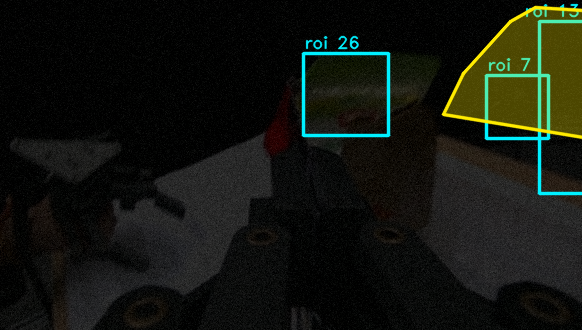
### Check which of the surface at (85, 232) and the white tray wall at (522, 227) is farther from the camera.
The surface at (85, 232)

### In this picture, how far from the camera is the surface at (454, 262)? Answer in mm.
361 mm

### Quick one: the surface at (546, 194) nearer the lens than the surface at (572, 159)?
Yes

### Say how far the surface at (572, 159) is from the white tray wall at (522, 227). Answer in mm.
1536 mm

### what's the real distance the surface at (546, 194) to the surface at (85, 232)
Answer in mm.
523 mm

